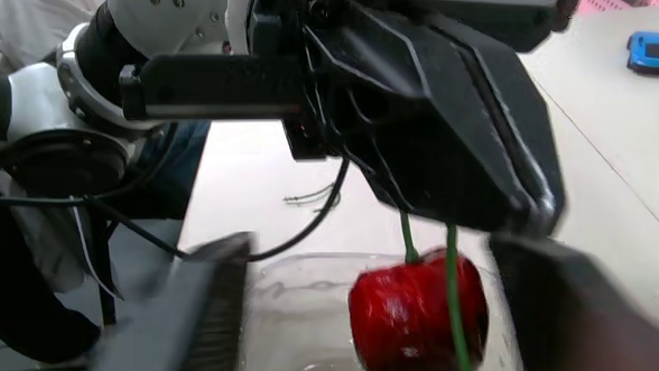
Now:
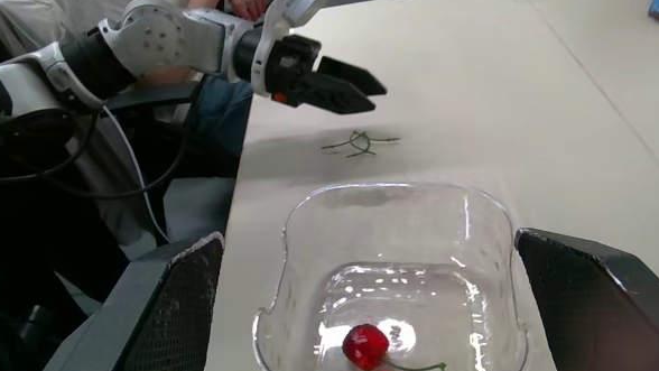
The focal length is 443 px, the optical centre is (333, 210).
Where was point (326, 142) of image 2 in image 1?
[290, 193]
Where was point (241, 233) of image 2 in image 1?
hidden
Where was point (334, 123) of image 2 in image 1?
[298, 172]
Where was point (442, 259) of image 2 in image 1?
hidden
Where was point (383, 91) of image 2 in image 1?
hidden
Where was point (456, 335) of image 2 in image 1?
out of view
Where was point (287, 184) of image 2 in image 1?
hidden
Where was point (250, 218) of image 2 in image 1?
hidden
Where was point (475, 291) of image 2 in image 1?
out of view
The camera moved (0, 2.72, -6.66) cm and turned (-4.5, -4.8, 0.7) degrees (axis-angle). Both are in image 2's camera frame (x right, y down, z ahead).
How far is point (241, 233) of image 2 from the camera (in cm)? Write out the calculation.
Same point in image 1: hidden, so can't triangulate
Depth by eye ≈ 41.2 cm
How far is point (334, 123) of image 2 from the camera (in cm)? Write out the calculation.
Same point in image 1: (298, 172)
Lens distortion: small
Without the rotation = (298, 172) rotated by (4.5, 4.8, -0.7) degrees = (334, 137)
Shift in y = 137 − 123 = 14 px
Pixels from centre = 137 − 210 = -73 px
Depth = (focal length × move down − pixels from centre × move ahead) ÷ shift = (443 × 2.72 − (-73) × (-6.66)) ÷ 14 = (1204.96 − 486.18) ÷ 14 = 718.78 ÷ 14 = 51.3 cm
